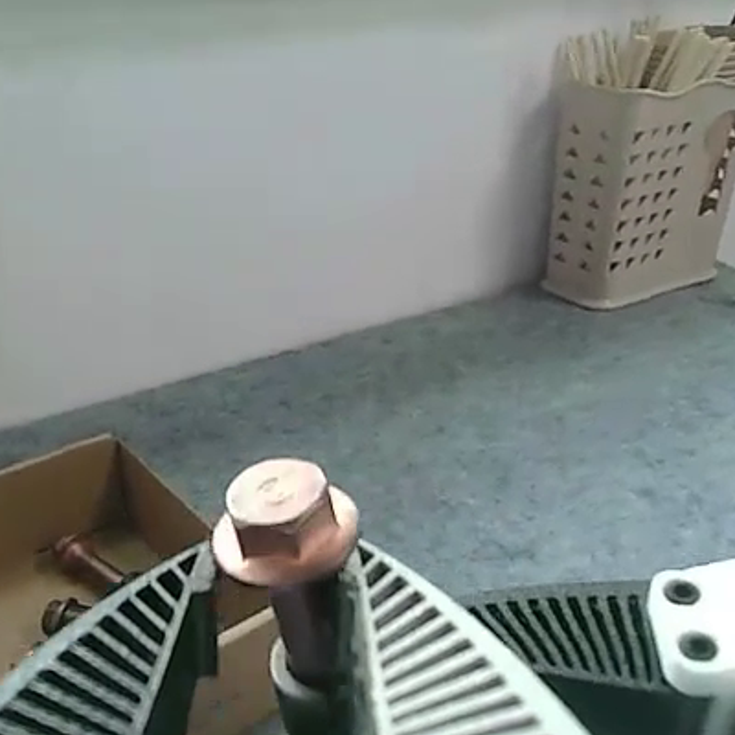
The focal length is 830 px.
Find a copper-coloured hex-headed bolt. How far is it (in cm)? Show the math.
Pixel: (278, 511)
Opposite edges: (216, 558), (334, 577)
Size in the image = sqrt((334 - 216)^2 + (577 - 558)^2) = 120 px
True size: about 1.7 cm
Distance = focal length * true size / size in the image = 830 * 1.7 / 120 = 11.8 cm
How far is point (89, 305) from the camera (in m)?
0.506
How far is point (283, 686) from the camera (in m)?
0.134
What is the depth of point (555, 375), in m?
0.554
